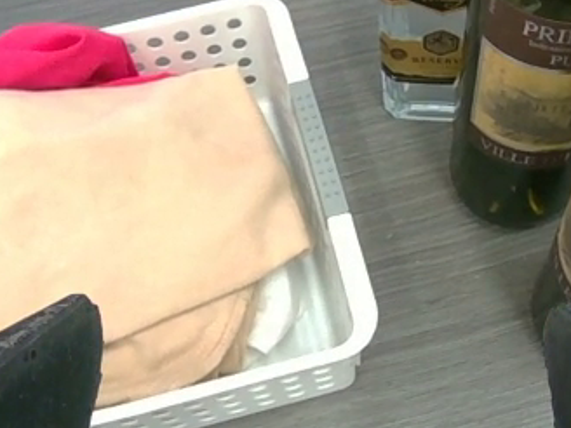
Estimate the true distance between the spot at (310, 42) and the spot at (155, 167). Answer in cm. A rough figure will do.
=> Looks like 18 cm.
Let me know the depth of the spot at (155, 167). Answer in cm. A rough figure will do.
=> 36 cm, roughly.
How much extra distance from the camera does the spot at (310, 42) have compared with the spot at (295, 228)? Answer in cm. A rough figure will do.
=> Something like 14 cm.
